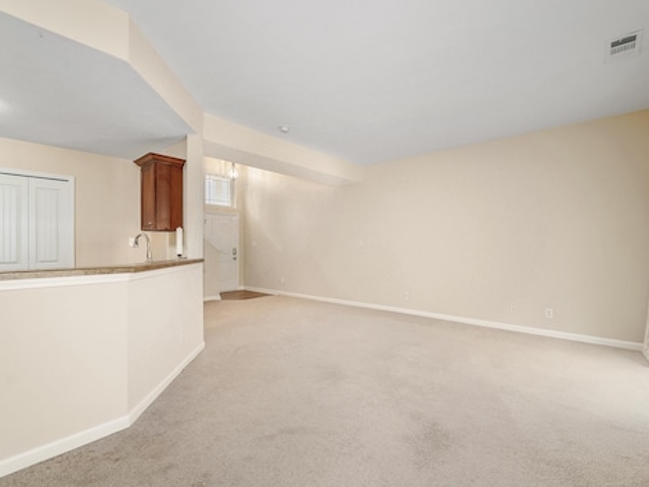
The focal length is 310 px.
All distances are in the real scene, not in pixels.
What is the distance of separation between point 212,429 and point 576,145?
5117mm

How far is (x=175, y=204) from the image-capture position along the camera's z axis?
11.7ft

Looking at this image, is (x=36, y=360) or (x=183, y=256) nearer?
(x=36, y=360)

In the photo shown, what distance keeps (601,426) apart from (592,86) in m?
3.05

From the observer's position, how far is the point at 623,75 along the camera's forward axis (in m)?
2.86

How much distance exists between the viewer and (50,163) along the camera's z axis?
4236 mm

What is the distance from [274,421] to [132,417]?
1015 mm

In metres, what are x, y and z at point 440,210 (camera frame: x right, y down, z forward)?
(1.96, -0.55, 5.26)

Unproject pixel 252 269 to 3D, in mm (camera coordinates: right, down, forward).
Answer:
(-1926, 686, 8449)

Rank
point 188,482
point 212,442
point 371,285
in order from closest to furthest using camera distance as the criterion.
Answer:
point 188,482
point 212,442
point 371,285

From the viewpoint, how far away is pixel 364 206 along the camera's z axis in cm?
632

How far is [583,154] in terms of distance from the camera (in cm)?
399

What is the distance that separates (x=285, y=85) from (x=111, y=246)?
146 inches

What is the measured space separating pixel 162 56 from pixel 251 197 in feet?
19.3

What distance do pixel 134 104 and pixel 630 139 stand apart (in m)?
5.38

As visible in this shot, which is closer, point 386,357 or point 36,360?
point 36,360

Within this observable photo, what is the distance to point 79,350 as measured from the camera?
6.62 ft

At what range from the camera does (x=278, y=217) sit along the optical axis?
7.86 m

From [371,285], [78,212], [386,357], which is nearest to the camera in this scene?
[386,357]

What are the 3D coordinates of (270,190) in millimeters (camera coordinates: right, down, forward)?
(-1364, -1356, 7974)

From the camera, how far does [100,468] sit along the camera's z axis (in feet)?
5.90

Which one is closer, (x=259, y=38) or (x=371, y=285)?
(x=259, y=38)

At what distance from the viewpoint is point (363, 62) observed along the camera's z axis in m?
2.66
